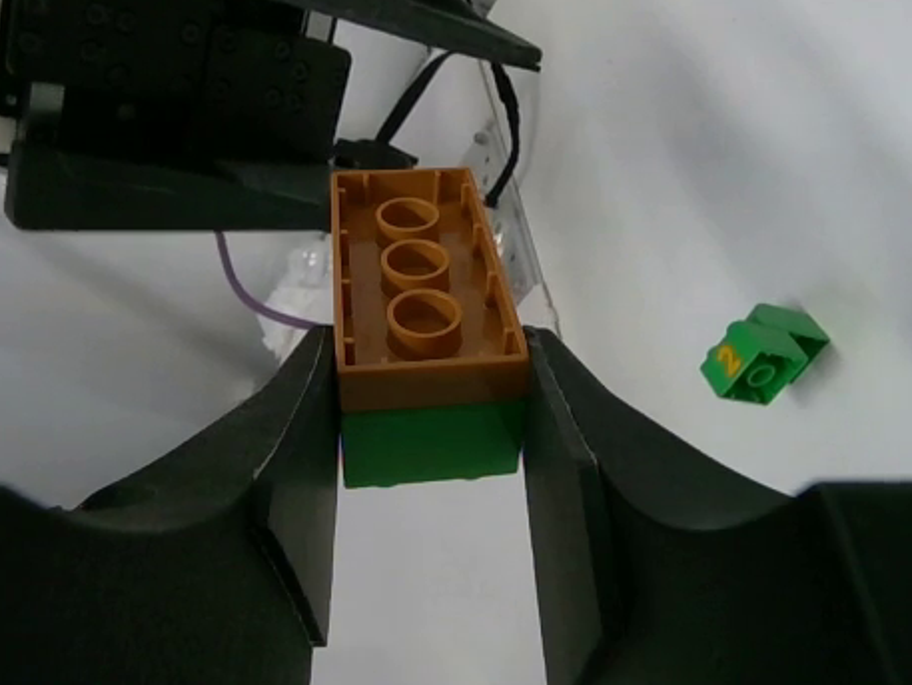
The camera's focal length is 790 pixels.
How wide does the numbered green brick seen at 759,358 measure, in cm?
4.0 cm
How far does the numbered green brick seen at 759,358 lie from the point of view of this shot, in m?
0.349 m
